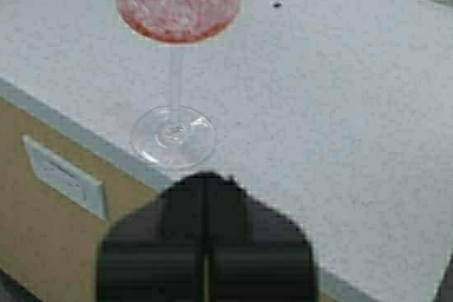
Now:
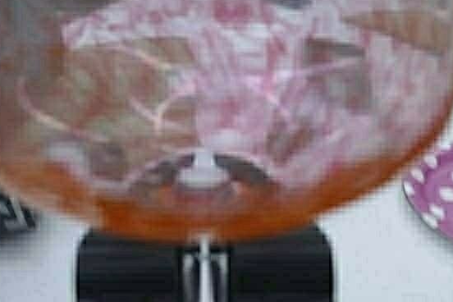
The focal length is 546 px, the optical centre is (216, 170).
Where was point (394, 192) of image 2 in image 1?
out of view
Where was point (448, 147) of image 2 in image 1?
out of view
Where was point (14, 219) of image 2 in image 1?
out of view
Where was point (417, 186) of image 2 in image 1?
out of view
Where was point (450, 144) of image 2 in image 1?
out of view
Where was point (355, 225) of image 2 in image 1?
out of view
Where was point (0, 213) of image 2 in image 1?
out of view
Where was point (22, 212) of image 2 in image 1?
out of view
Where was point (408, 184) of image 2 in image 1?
out of view
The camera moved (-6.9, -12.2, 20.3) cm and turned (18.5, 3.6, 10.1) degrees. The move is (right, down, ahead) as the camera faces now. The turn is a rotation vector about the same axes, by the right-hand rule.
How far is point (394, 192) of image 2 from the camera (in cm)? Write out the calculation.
Match in image 1: out of view, so can't triangulate
Estimated depth: about 56.3 cm
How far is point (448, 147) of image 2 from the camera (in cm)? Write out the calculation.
Match in image 1: out of view, so can't triangulate
Estimated depth: about 61.9 cm
